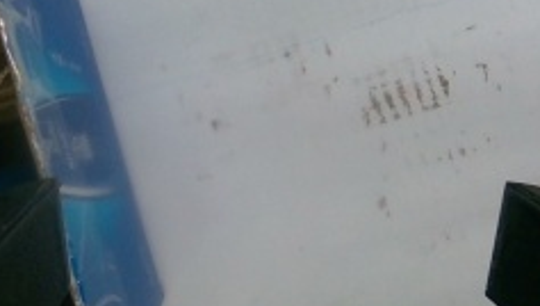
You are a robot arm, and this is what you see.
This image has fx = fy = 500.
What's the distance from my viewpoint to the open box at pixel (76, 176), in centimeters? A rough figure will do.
24 centimeters
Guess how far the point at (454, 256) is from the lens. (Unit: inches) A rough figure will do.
16 inches
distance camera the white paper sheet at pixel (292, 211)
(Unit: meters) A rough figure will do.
0.39 meters
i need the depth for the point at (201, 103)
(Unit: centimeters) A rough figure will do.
38 centimeters
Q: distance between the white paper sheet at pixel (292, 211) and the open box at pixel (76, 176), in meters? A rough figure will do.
0.19 meters
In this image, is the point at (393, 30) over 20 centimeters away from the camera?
yes
